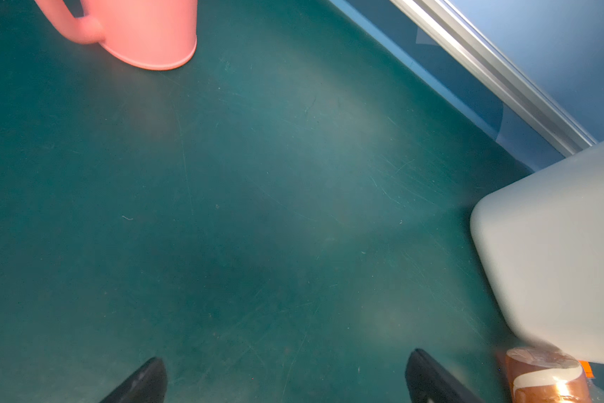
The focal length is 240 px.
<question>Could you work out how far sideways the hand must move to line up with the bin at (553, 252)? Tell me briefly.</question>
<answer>Should be 0.276 m right.</answer>
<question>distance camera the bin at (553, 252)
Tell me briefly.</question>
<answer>Somewhere near 0.240 m.</answer>
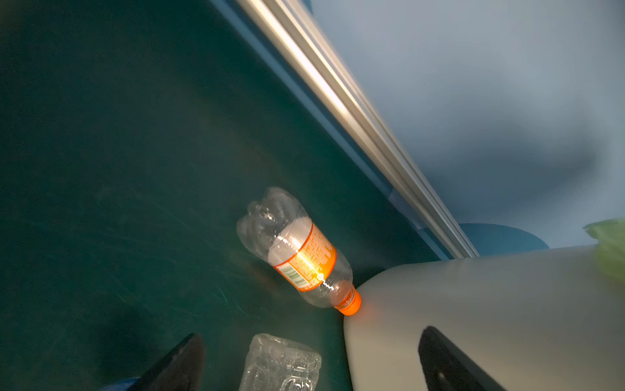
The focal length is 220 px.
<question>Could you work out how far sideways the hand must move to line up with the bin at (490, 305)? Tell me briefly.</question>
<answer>Should be 0.142 m right.</answer>
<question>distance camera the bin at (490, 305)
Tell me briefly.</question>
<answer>Somewhere near 0.169 m.</answer>
